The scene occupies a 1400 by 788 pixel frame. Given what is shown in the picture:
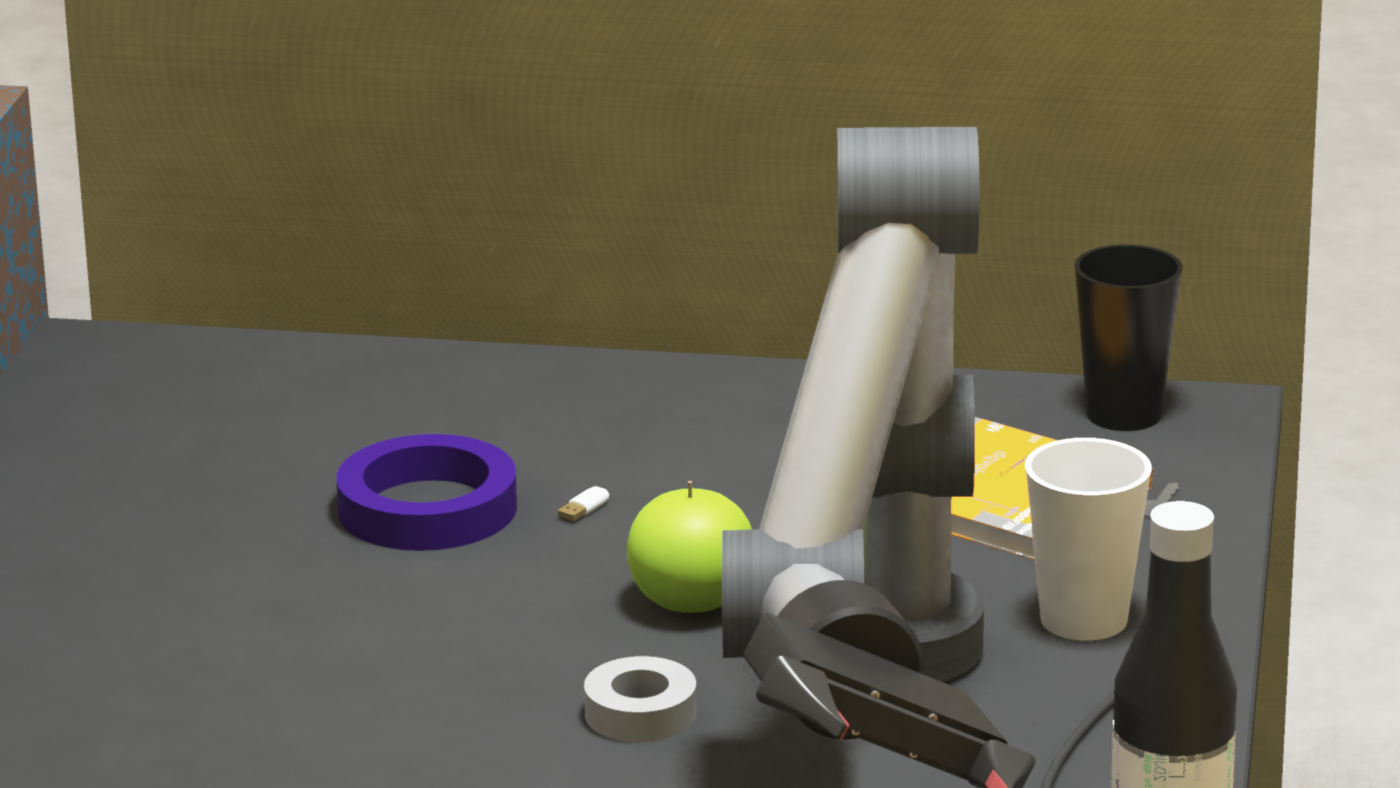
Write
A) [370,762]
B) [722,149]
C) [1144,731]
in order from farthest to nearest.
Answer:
1. [722,149]
2. [370,762]
3. [1144,731]

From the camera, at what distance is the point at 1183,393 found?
8.810 ft

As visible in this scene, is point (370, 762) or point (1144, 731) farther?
point (370, 762)

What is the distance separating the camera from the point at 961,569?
2.477 meters

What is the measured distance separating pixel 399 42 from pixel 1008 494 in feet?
1.941

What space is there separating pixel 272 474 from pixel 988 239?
0.545 m

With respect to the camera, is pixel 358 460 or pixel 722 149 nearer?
pixel 358 460

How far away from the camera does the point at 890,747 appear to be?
2080mm

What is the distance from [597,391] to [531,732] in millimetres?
431

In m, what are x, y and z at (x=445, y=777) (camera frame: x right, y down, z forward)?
(-0.137, 0.206, 2.272)

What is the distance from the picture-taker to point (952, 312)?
7.487 ft

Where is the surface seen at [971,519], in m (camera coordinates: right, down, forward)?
(0.161, 0.074, 2.502)

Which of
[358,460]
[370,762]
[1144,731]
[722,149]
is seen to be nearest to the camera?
[1144,731]

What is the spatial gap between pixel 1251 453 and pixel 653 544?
42.3 centimetres

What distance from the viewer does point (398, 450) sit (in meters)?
2.577

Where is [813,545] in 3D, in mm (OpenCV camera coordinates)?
(59, 79, 2210)

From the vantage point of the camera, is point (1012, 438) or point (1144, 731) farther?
point (1012, 438)

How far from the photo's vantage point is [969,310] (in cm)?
288.1

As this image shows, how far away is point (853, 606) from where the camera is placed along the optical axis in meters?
2.122

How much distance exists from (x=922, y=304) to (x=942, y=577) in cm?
18.6

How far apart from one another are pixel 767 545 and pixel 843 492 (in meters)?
0.049

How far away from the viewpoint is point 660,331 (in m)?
2.926

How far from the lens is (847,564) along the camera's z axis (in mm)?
2202
